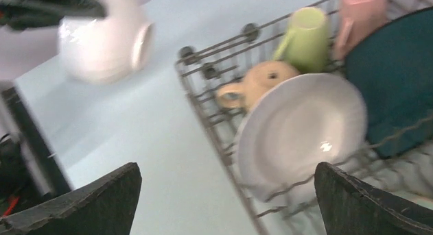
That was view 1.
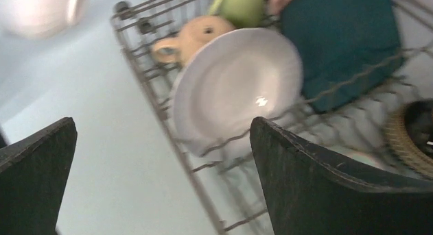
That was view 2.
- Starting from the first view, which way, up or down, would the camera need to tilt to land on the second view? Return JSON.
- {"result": "down"}
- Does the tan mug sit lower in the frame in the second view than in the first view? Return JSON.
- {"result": "no"}
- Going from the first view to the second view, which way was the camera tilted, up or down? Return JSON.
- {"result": "down"}
